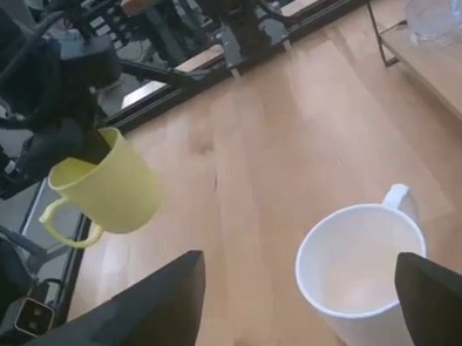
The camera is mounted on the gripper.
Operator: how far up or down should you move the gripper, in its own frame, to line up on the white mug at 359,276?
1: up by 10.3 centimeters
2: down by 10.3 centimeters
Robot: 2
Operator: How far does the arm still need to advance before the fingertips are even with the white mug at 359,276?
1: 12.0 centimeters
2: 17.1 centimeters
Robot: 2
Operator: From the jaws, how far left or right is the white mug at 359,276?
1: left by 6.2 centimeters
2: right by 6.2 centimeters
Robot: 2
